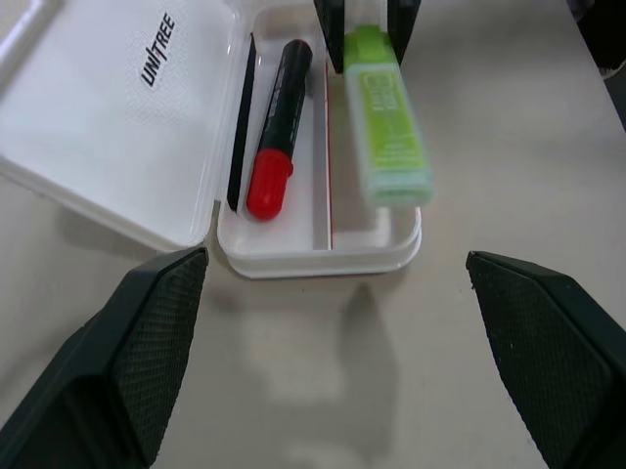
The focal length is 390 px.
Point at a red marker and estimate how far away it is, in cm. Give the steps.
Location: (277, 131)
Edges: (264, 126), (296, 134)
Apparent size = √((296 − 264)² + (134 − 126)²) = 33 px
True size ≈ 1.6 cm
Depth = focal length × true size ÷ apparent size = 390 × 1.6 ÷ 33 = 18.9 cm
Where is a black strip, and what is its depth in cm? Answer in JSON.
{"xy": [240, 123], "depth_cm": 20.2}
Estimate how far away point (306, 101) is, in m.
0.215
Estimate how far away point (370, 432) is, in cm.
13.2
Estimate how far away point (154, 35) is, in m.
0.170
